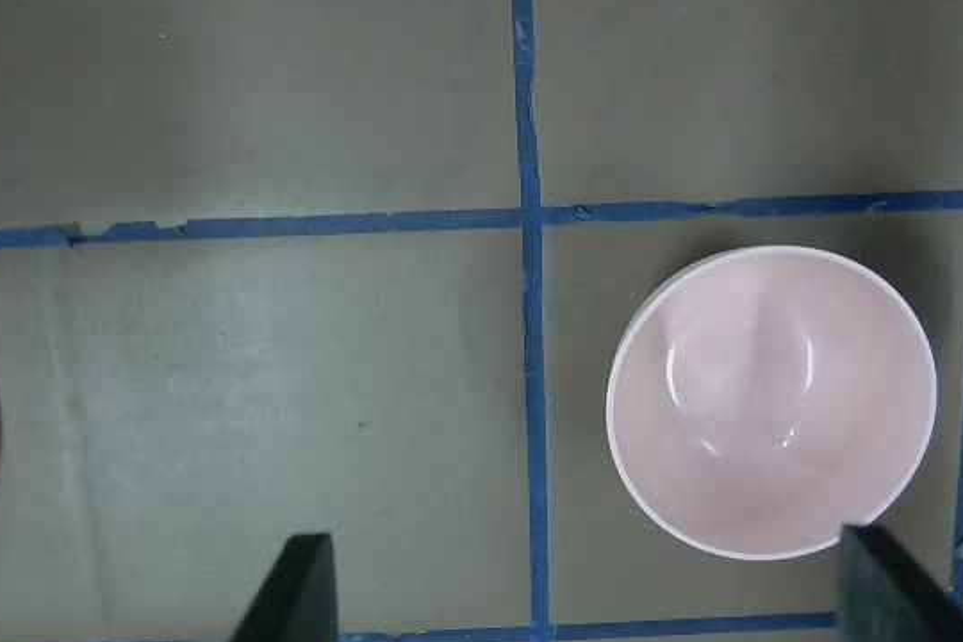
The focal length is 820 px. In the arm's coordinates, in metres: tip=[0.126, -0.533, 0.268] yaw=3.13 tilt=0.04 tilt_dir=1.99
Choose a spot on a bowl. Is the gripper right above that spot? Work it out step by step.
Bowl: at (771, 393)
Spot straight below the gripper: (536, 296)
Error right in the image ≈ 0.124 m
Error up in the image ≈ -0.056 m
Image right, in the arm's axes = (cos(yaw), sin(yaw)) = (cos(3.13), sin(3.13)) = (-1.000, 0.012)
Image up, in the arm's axes = (-sin(yaw), cos(yaw)) = (-0.012, -1.000)
Move = error right · image right + error up · image up = 0.124 · (-1.000, 0.012) + (-0.056) · (-0.012, -1.000) = (-0.123, 0.057) m
Goal = tip + move = (0.126, -0.533) + (-0.123, 0.057) = (0.003, -0.476) m
Distance to move = √((-0.123)² + 0.057²) = 0.136 m
Lined up (within 0.02 m)? 0.136 ≥ 0.02, so no
